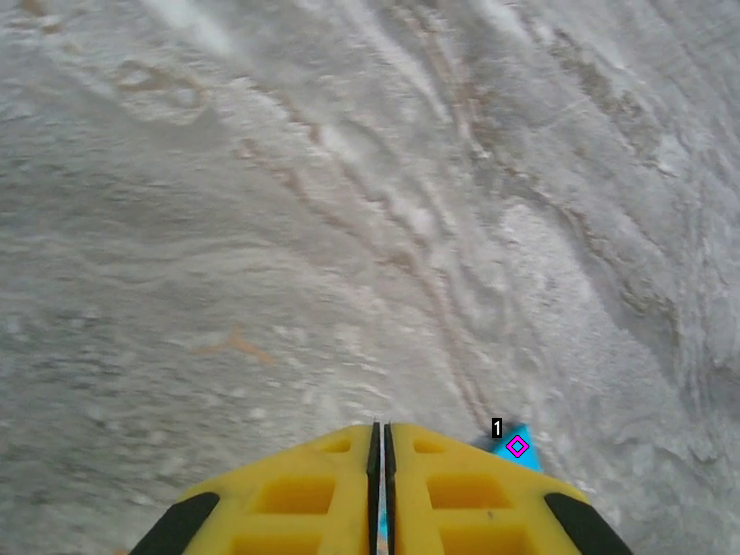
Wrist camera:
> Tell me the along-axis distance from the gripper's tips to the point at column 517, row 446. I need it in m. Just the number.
0.056
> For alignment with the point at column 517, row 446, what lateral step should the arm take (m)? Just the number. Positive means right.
0.050
